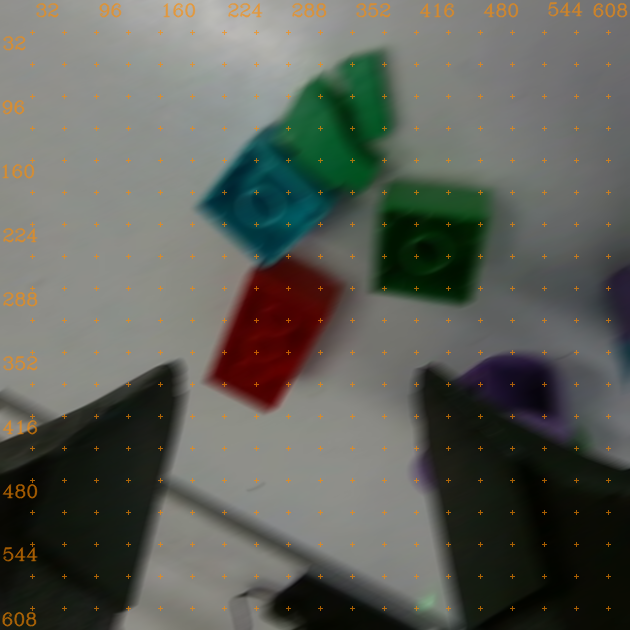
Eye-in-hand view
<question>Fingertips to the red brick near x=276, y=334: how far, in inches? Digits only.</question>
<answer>1.9</answer>
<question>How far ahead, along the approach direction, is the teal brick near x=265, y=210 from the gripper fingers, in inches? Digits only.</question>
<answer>2.1</answer>
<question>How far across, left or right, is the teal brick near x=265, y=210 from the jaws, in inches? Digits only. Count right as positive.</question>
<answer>-0.4</answer>
